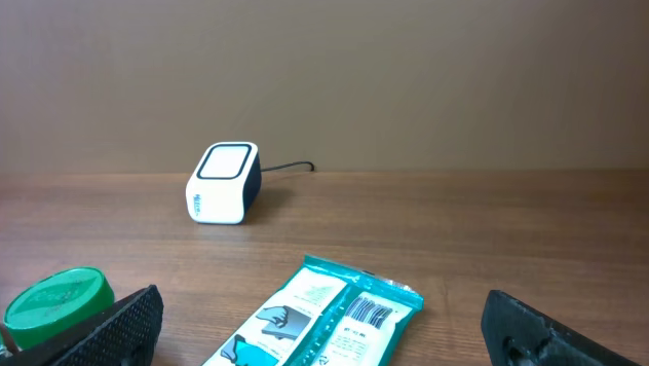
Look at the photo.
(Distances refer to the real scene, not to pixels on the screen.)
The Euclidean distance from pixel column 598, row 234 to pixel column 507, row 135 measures 21.9cm.
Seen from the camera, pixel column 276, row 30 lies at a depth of 54.3cm.
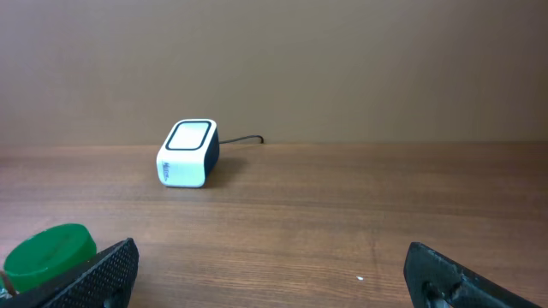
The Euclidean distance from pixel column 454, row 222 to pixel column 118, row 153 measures 67.8cm.
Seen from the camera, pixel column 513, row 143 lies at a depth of 56.3cm.
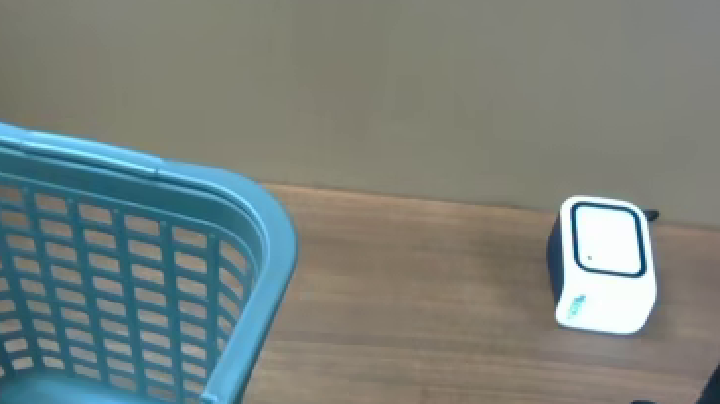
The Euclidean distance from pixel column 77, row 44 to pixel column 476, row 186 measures 51.0cm.
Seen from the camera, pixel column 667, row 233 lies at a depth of 82.0cm.
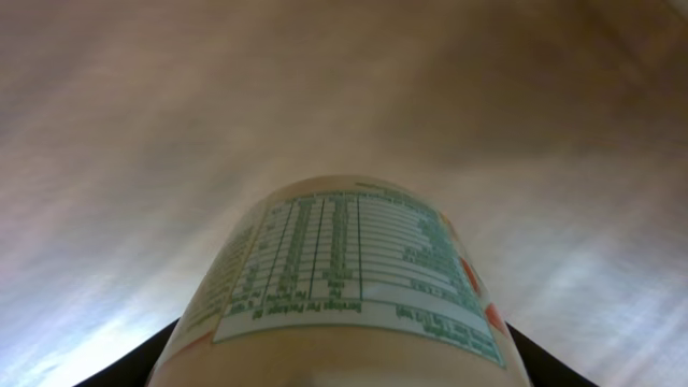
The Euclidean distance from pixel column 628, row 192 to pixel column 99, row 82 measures 32.8cm.
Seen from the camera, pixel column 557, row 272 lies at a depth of 21.5cm.
